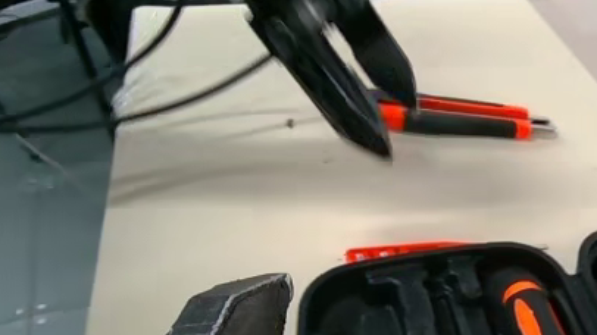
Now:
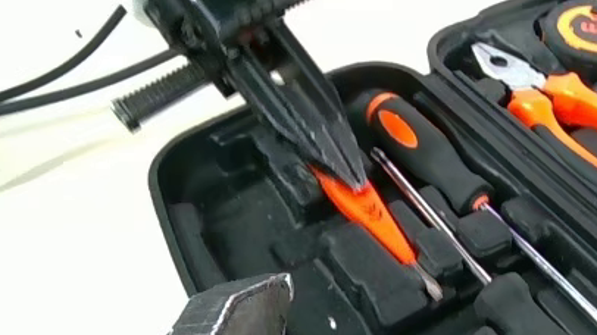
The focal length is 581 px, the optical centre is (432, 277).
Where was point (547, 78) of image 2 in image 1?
out of view
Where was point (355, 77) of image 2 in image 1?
[503, 255]
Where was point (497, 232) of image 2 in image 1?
out of view
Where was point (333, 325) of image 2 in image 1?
out of view
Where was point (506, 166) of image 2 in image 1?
out of view
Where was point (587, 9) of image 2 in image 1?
out of view
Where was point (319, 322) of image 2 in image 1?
out of view
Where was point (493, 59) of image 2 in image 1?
out of view
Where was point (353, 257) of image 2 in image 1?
out of view
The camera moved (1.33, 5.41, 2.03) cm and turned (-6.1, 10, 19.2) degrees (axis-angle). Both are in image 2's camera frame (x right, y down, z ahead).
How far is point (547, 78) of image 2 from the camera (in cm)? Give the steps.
In image 1: out of view, so can't triangulate
Estimated depth ≈ 28.9 cm
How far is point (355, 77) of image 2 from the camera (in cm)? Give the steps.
In image 1: (503, 255)
Lens distortion: small
With the camera's turn undone = (503, 255) rotated by (6.1, -10, -19.2) degrees = (382, 188)
Parallax in y = 188 - 77 = 111 px
Pixels from centre = 188 - 277 = -89 px
Depth = (focal length · move down - pixels from centre · move ahead) / parallax = (581 · 5.41 - (-89) · 2.03) / 111 = (3143.21 - (-180.67)) / 111 = 3323.88 / 111 = 29.9 cm
